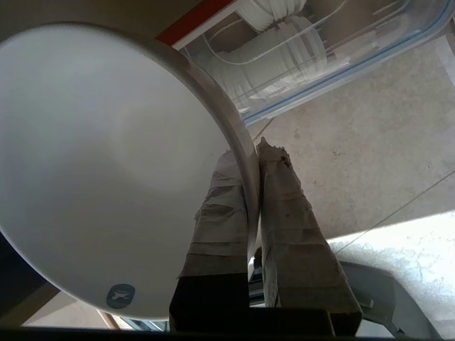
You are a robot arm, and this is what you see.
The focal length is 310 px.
<question>How far is the small grey sticker from me, looking through this camera? Answer in inches. A rough figure will do.</question>
<answer>Approximately 6 inches.</answer>
<question>would the small grey sticker be more than 1 inch across</question>
<answer>No.</answer>
